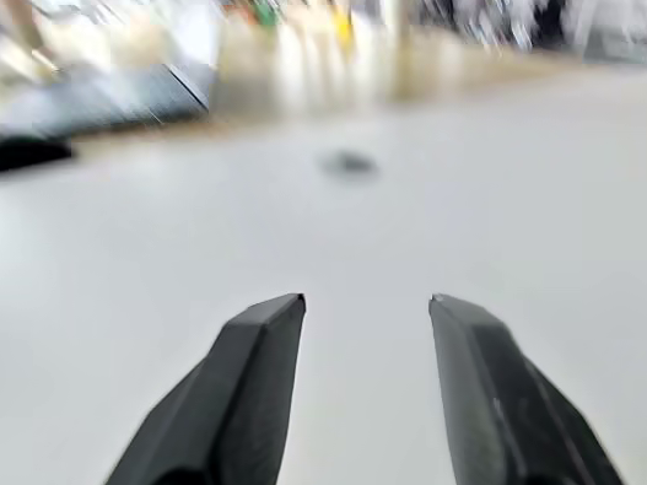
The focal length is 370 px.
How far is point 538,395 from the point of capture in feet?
0.189

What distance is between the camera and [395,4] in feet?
2.985

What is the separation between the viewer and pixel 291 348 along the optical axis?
0.295 ft

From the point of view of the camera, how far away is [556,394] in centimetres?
5.8

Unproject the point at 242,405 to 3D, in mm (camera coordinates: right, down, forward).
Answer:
(-14, 28, 62)

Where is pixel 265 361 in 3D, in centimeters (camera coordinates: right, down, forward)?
(-1.1, 2.3, 7.3)

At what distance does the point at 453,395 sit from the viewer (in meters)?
0.070

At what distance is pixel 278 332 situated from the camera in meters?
0.081

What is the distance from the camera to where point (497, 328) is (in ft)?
0.230

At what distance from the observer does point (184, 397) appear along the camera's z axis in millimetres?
62

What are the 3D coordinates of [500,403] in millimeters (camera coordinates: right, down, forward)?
(28, 26, 56)

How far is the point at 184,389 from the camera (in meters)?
0.063
